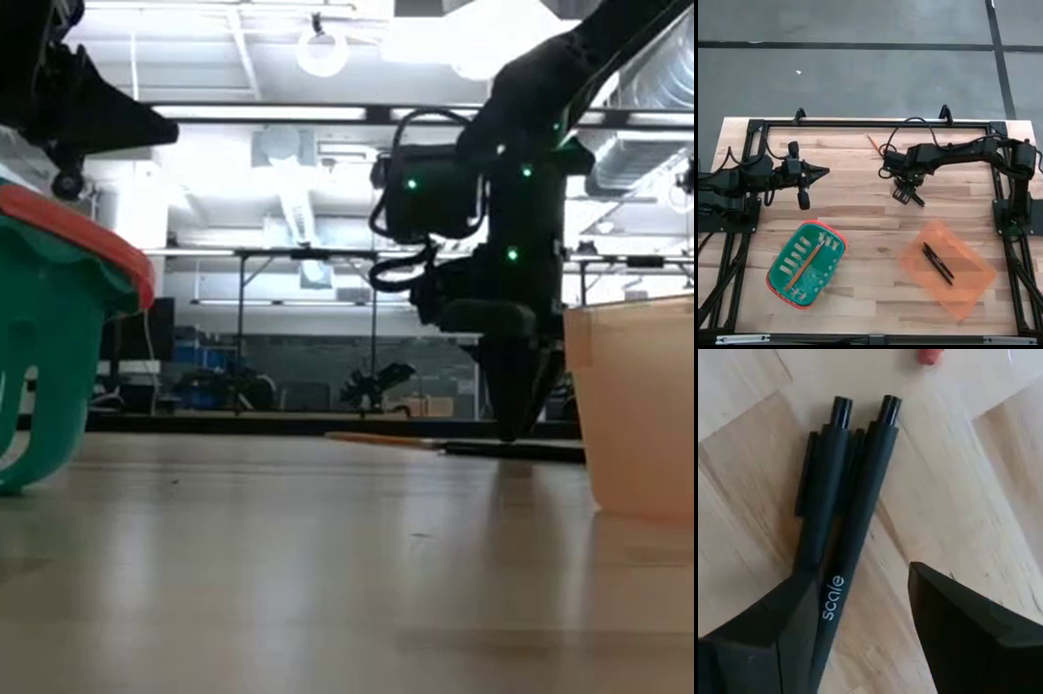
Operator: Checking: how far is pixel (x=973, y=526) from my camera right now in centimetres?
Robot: 12.8 cm
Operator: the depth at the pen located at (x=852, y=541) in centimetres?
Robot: 10.9 cm
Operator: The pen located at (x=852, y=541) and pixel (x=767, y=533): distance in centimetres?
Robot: 3.3 cm
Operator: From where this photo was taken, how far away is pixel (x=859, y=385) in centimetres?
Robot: 10.7 cm
